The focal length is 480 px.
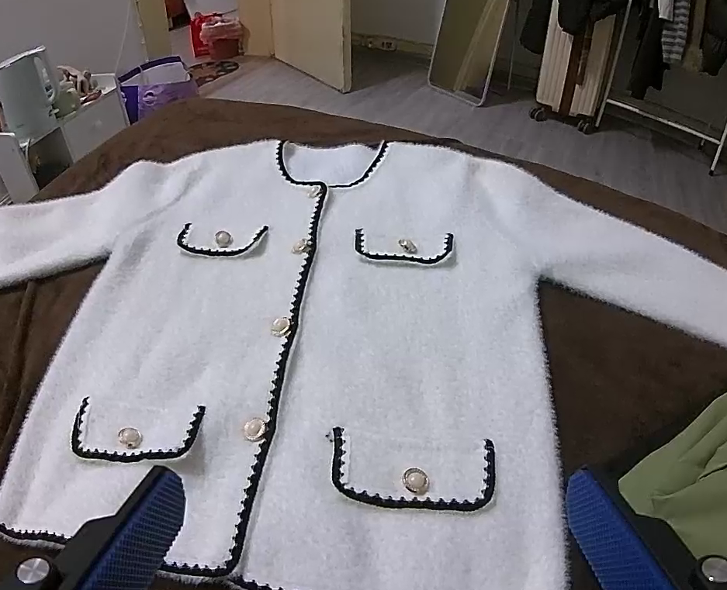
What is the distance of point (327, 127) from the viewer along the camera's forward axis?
73.0 centimetres

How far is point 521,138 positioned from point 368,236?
1.40 meters

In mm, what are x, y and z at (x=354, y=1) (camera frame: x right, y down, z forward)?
(-57, -1571, 2182)

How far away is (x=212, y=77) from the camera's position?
2.27 meters

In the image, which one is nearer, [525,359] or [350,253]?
[525,359]

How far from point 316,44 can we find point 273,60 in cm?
51.6

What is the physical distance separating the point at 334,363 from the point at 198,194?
0.32 meters

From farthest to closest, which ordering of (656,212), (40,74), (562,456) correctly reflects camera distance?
(40,74) > (656,212) > (562,456)

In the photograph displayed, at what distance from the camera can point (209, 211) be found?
559mm

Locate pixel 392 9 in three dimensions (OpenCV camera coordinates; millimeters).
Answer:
(142, -1482, 2136)

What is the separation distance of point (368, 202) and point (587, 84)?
5.132 feet

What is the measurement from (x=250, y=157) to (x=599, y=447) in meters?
0.56

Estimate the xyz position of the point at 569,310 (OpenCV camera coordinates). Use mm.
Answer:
(216, 14, 465)

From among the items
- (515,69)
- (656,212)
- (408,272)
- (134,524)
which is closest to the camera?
(134,524)

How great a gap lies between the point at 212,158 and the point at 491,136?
131.5 cm

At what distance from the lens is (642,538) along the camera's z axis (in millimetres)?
71

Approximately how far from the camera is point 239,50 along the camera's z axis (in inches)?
100.30

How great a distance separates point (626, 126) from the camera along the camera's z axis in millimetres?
1839

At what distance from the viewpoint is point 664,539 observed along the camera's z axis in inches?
2.76

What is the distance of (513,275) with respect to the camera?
0.47m

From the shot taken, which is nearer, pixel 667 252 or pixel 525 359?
pixel 525 359

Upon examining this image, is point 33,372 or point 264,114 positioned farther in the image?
point 264,114

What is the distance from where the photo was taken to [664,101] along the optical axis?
1.70 m
